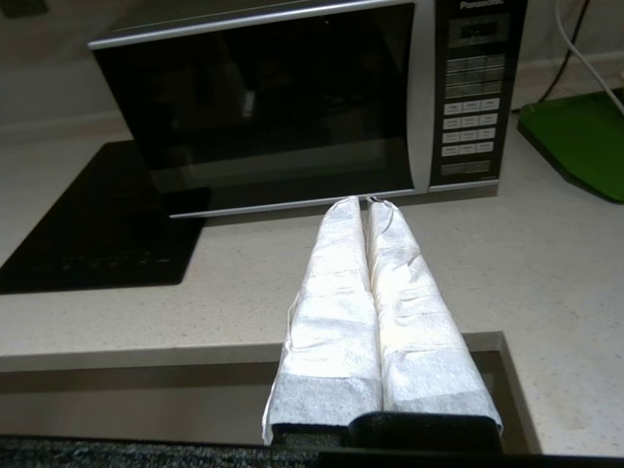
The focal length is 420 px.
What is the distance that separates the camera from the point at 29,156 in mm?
945

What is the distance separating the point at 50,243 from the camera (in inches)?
26.74

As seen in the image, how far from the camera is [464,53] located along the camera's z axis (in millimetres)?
450

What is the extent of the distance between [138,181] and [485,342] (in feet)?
2.072

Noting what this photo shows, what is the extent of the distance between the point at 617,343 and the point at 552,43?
622 mm

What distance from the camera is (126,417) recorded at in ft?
2.137

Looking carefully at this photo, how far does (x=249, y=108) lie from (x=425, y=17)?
0.224m

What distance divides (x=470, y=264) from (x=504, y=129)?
0.566 ft

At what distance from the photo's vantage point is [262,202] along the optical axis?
0.611 meters

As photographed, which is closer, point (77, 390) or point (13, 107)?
point (77, 390)

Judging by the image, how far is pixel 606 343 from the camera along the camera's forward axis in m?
0.410

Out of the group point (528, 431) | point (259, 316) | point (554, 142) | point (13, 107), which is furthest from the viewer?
point (13, 107)

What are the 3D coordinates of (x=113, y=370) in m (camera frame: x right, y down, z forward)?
(-0.260, 0.178, 0.550)

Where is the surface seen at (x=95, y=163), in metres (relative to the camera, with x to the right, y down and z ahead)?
(-0.434, -0.142, 0.845)

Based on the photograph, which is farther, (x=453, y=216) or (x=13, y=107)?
(x=13, y=107)

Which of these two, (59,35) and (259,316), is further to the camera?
(59,35)

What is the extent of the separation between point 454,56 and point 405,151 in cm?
13.2

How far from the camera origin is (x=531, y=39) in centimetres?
78.1

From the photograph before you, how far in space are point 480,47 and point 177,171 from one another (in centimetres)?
40.9

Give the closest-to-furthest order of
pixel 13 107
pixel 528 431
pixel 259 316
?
pixel 528 431, pixel 259 316, pixel 13 107

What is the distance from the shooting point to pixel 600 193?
1.829ft

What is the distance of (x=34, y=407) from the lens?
0.639 meters

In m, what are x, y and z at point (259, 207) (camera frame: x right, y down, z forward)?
(-0.077, -0.039, 0.613)
